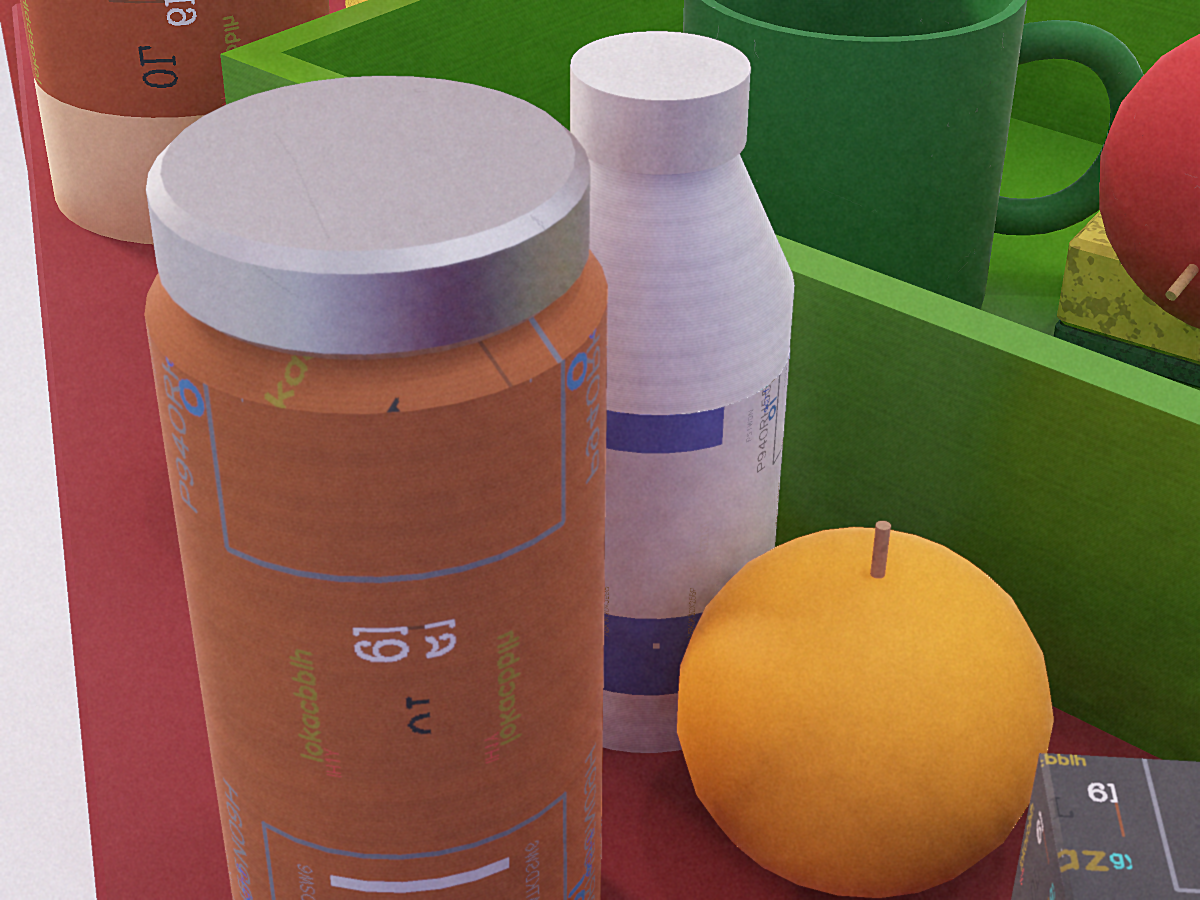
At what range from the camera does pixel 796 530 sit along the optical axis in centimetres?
39.6

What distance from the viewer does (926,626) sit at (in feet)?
0.976

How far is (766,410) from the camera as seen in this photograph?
12.76 inches

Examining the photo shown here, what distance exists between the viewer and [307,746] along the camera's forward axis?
0.841ft

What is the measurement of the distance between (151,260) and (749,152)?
18.2cm

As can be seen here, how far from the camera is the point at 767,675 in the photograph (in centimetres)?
29.8

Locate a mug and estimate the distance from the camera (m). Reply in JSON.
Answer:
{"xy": [901, 126], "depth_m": 0.438}

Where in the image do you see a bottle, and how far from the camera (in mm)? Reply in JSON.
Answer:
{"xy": [678, 354], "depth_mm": 306}

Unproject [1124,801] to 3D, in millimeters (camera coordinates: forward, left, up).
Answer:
(245, -71, -47)

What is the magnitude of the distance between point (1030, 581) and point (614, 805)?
93 mm

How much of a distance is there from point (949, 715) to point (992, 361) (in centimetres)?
7.9

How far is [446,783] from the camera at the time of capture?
26.0 centimetres

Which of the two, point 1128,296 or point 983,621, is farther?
point 1128,296

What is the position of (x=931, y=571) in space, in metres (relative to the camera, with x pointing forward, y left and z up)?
(0.308, -0.056, -0.021)

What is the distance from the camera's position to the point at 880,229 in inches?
17.84

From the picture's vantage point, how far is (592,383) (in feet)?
0.802

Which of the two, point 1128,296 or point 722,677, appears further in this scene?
point 1128,296

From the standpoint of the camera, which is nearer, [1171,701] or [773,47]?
[1171,701]

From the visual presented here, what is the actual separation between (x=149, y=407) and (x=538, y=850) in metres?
0.222
